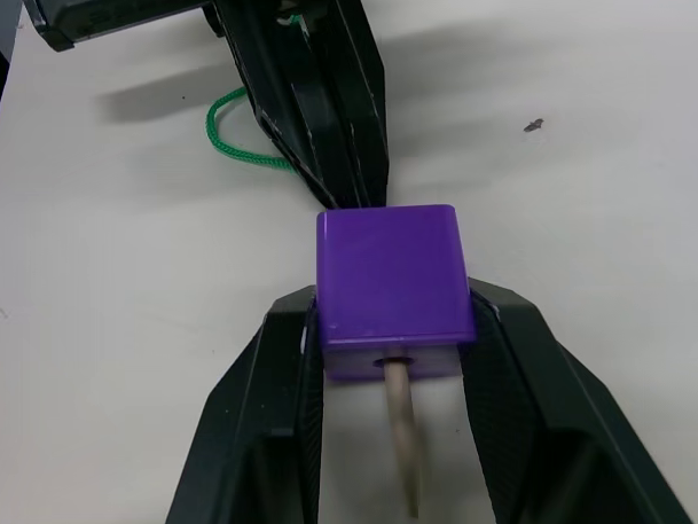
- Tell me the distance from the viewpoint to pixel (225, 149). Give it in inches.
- It's roughly 5.4 inches from the lens.
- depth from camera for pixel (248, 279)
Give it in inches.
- 4.6 inches.
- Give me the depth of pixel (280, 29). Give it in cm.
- 11.2 centimeters from the camera.
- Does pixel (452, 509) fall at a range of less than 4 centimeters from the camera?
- no
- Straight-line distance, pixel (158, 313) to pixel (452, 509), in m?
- They're about 0.082 meters apart.
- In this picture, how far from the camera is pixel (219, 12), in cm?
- The camera is 11.3 centimeters from pixel (219, 12).
